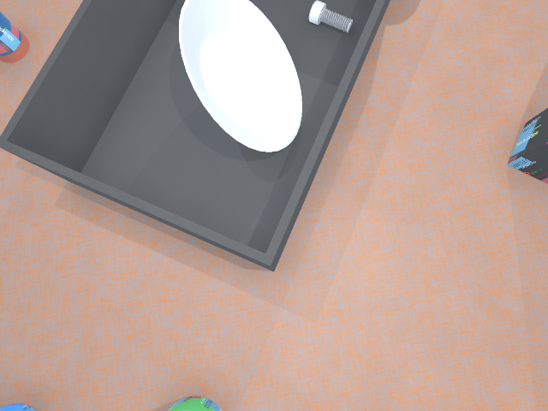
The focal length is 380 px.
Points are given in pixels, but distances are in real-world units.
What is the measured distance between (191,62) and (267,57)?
126mm

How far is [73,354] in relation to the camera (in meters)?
0.41

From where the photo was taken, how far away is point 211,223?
1.409ft

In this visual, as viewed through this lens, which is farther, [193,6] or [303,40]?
[303,40]

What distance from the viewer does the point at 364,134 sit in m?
0.45

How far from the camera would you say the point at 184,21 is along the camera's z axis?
34.1 cm

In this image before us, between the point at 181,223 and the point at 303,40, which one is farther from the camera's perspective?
the point at 303,40

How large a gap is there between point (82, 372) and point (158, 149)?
0.26 m

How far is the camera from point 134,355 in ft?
1.33

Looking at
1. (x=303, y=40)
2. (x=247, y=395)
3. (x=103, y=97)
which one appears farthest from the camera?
(x=303, y=40)

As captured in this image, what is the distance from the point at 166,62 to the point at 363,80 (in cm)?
24.4

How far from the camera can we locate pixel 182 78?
1.535 feet

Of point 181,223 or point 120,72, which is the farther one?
point 120,72

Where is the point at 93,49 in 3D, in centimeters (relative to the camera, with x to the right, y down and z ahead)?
(-18.2, -15.8, 38.6)

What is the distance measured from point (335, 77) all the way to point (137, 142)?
0.25 m

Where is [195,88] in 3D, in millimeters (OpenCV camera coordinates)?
(-68, -102, 332)

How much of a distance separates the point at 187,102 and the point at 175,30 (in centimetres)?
10.1

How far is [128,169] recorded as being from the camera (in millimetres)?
445

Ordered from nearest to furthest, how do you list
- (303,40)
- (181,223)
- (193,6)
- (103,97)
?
(181,223)
(193,6)
(103,97)
(303,40)

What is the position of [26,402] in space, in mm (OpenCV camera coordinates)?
(-258, 206, 398)

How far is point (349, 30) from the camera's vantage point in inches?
18.74

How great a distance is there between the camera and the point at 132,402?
0.40m

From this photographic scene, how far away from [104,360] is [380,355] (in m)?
0.29
